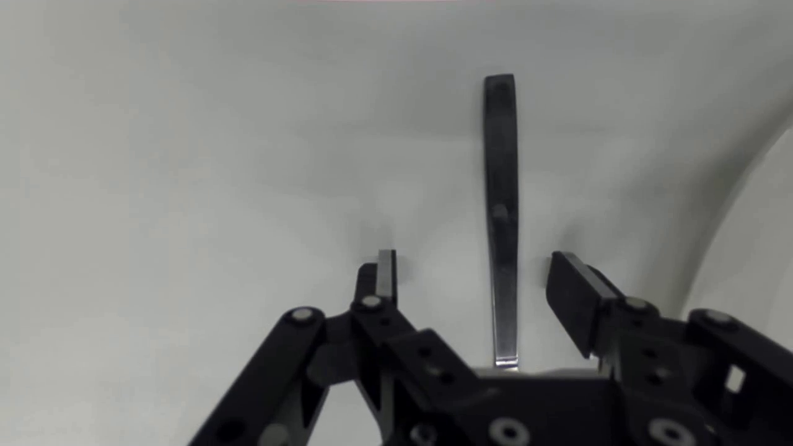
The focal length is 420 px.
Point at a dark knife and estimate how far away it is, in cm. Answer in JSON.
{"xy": [502, 185], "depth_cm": 15.3}
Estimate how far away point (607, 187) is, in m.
0.152
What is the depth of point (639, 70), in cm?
14.2
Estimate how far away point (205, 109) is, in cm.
14.9
